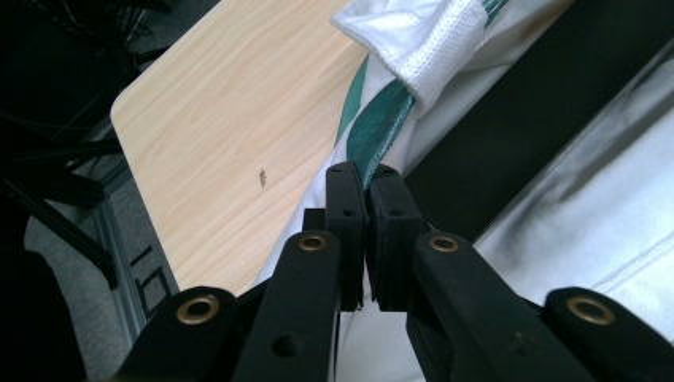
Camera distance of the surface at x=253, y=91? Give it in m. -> 0.321 m.
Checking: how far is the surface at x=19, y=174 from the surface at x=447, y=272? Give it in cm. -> 141.1 cm.
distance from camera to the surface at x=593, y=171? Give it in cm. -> 18.8 cm.
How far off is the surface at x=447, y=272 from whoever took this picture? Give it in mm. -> 66 mm.
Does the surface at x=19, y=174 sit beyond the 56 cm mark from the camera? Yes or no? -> Yes.
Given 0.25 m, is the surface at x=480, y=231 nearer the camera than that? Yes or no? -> Yes.
